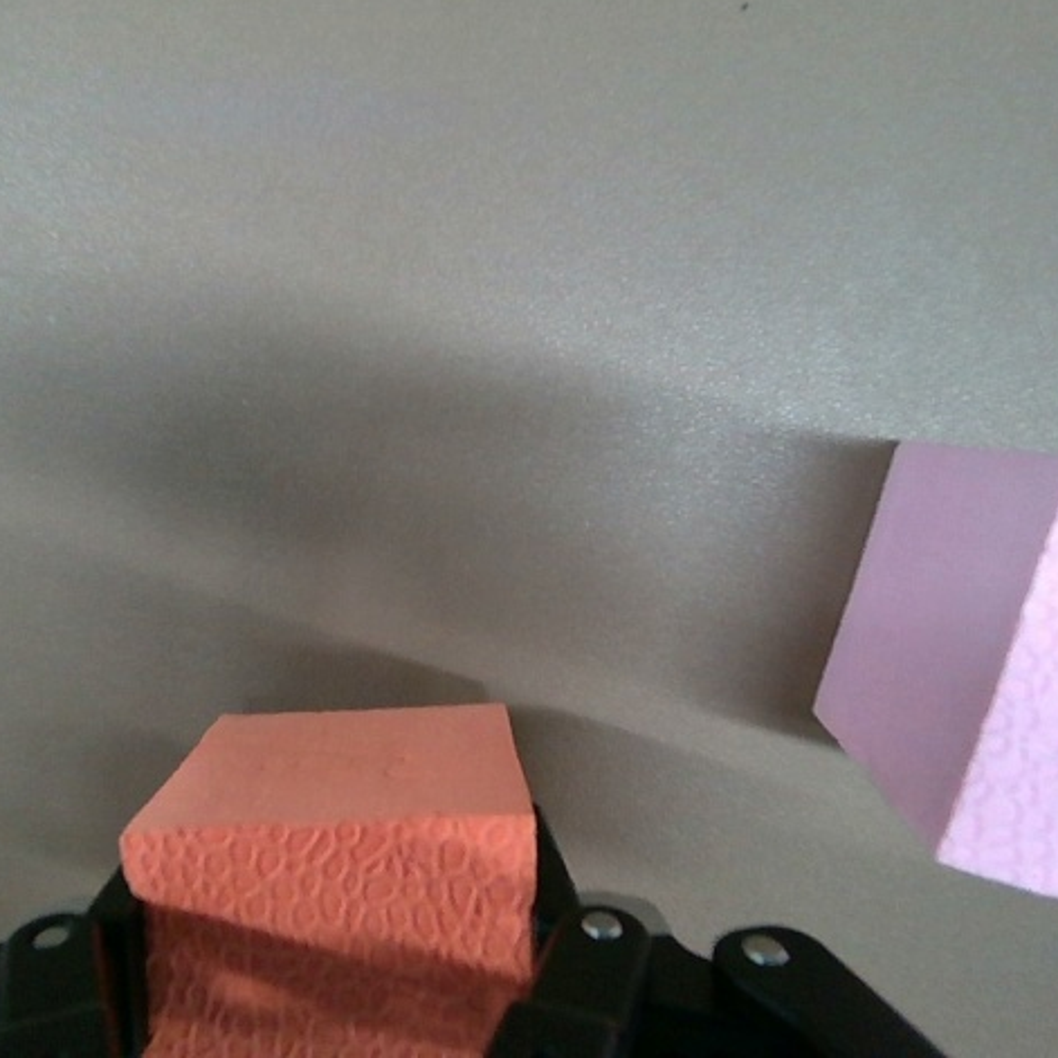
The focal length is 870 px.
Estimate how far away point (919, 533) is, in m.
0.153
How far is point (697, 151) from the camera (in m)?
0.170
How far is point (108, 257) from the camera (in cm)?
18.9
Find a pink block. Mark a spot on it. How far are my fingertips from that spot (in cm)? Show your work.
Where the fingertips would meet: at (351, 838), depth ≈ 16.4 cm
Pink block: at (971, 688), depth ≈ 12.5 cm
Forward = object depth - fingertip depth = 12.5 - 16.4 = -3.9 cm
Right of the fingertips ≈ 9.2 cm
Down from the fingertips ≈ -3.6 cm
Distance = √(forward² + right² + down²) = √((-3.9)² + 9.2² + (-3.6)²) = 10.6 cm
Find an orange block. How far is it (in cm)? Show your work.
Position in the image: (331, 865)
Edge pixels: (132, 888), (534, 878)
Size in the image = √((534 - 132)² + (888 - 878)²) = 402 px
True size ≈ 5.8 cm
Depth = focal length · true size / size in the image = 870 · 5.8 / 402 = 12.6 cm
